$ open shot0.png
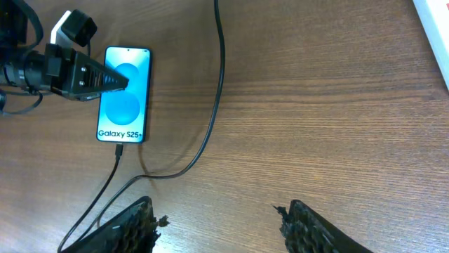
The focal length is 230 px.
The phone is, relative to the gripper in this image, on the left.
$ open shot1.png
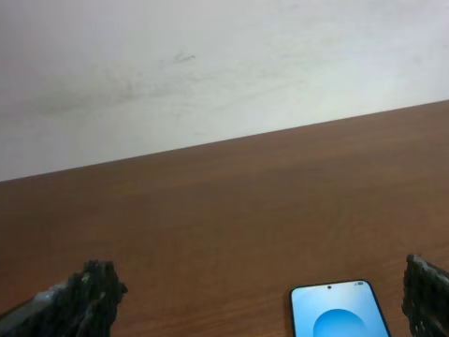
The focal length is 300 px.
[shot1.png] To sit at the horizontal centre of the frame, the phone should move left.
